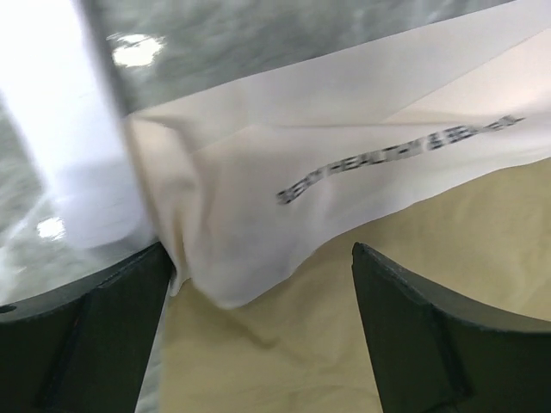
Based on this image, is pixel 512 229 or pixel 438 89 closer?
pixel 438 89

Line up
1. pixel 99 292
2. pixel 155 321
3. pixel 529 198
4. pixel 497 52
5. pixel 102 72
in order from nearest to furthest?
pixel 99 292 → pixel 102 72 → pixel 155 321 → pixel 497 52 → pixel 529 198

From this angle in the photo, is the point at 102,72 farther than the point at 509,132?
No

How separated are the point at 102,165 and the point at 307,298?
119 millimetres

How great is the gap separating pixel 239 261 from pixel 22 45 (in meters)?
0.108

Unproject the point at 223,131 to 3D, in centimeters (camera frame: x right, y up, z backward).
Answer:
(-2.1, 3.2, -14.0)

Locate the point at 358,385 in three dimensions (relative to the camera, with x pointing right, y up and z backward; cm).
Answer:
(5.4, -11.3, -21.4)

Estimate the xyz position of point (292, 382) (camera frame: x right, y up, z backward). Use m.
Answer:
(0.011, -0.104, -0.200)

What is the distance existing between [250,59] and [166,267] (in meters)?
0.092

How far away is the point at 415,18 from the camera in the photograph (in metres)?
0.140

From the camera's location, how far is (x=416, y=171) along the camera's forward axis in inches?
6.54

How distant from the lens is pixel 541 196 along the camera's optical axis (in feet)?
0.624

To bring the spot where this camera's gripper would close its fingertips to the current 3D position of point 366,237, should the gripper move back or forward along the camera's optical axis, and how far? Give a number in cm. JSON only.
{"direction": "forward", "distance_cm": 2.5}

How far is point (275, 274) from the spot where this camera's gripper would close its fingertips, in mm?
21

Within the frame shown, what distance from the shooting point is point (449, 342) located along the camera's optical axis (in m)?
0.067

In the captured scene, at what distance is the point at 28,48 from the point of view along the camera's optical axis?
99mm

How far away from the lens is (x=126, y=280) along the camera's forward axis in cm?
10.6

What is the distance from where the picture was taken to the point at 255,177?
147mm

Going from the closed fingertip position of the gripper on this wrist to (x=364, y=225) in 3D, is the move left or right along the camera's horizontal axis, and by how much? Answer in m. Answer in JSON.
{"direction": "right", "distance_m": 0.052}

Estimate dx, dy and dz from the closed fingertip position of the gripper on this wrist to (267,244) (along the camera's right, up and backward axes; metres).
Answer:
(0.003, 0.001, -0.007)

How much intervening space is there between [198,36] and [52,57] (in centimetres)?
4.9

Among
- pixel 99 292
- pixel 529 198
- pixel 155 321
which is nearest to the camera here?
pixel 99 292

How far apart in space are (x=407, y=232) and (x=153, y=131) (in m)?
0.134

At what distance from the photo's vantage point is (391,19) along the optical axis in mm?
138

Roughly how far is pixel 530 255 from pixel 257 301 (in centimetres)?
17.1

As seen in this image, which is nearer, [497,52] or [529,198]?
[497,52]

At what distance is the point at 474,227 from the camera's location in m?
0.188
